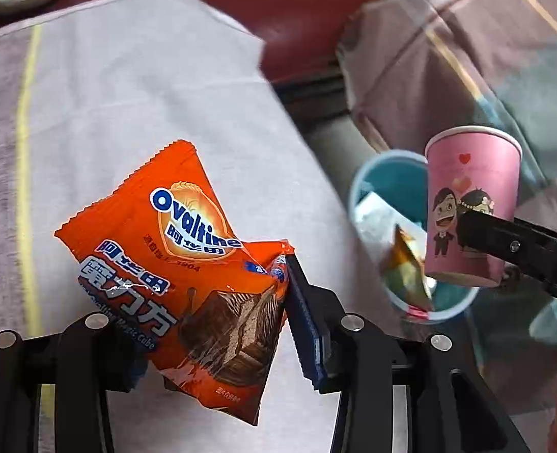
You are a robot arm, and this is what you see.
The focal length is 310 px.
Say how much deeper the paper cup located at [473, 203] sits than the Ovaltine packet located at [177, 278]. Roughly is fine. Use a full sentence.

From the viewpoint, the paper cup located at [473, 203] is farther than the Ovaltine packet located at [177, 278] by approximately 0.06 metres.

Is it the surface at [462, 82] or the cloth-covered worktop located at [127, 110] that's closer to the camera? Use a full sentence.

Of the cloth-covered worktop located at [127, 110] and the surface at [462, 82], the one nearer the lens is the cloth-covered worktop located at [127, 110].

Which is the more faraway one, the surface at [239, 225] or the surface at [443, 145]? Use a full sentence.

Seen from the camera, of the surface at [239, 225] and the surface at [443, 145] the further one is the surface at [239, 225].

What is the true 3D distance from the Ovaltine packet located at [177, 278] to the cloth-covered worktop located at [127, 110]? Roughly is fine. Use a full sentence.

In the real scene, the Ovaltine packet located at [177, 278] and the cloth-covered worktop located at [127, 110] are separated by 0.24 metres, point to point.

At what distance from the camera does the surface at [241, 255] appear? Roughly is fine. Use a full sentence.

In this image, the depth of the surface at [241, 255] is roughly 0.10 metres.

